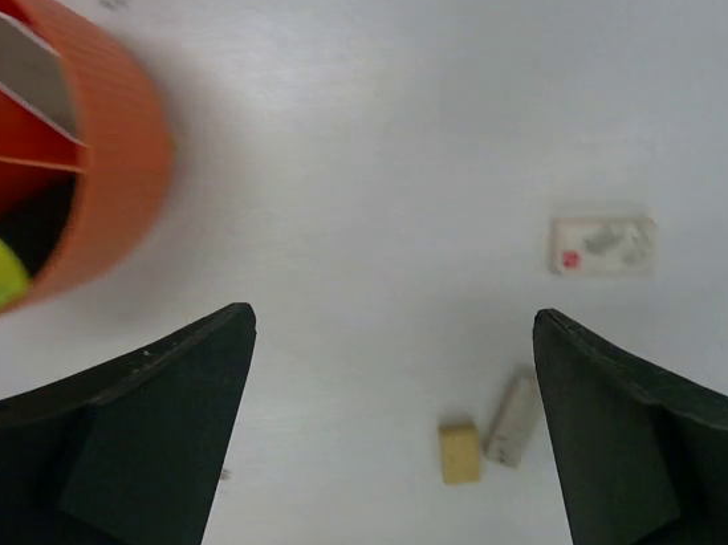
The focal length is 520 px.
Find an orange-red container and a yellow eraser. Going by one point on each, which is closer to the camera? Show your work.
Orange-red container: pixel (121, 159), depth ≈ 22.2 cm
Yellow eraser: pixel (460, 440), depth ≈ 29.8 cm
Compare the depths: 22.2 < 29.8
Closer to the camera: orange-red container
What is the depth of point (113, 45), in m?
0.244
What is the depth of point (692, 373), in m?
0.306
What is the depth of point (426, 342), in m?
0.300
